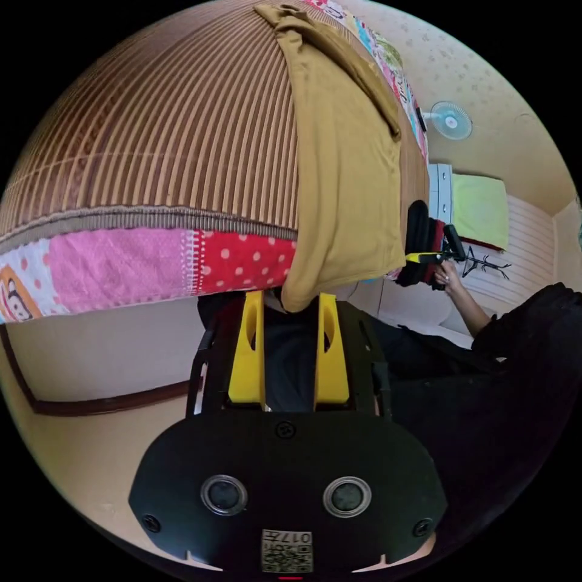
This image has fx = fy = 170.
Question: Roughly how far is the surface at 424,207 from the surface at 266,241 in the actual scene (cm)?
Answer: 71.8 cm or so.

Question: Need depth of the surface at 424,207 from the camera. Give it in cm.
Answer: Looks like 51.6 cm.

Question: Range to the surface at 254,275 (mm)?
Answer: That's 190 mm.

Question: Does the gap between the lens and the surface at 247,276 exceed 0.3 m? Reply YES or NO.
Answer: NO

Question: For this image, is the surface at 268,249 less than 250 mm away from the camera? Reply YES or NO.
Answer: YES

